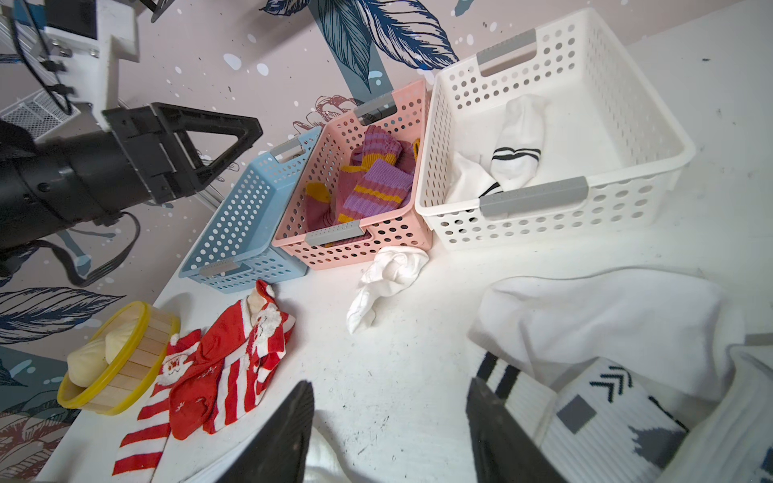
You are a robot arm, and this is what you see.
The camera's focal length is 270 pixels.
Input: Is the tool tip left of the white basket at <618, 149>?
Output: yes
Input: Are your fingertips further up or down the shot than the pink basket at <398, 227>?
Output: down
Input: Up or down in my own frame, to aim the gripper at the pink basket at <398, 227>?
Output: down
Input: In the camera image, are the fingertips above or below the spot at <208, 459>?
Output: above
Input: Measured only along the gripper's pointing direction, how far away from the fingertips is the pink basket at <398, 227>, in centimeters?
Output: 21.8 cm
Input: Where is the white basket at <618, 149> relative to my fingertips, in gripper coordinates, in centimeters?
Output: 25.1 cm right, 3.7 cm up, 24.7 cm forward
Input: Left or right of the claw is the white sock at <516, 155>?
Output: right
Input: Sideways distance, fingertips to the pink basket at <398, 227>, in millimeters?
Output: 10 mm right
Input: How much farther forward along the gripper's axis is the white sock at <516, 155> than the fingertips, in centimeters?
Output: 28.7 cm
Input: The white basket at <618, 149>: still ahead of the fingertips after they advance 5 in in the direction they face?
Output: yes
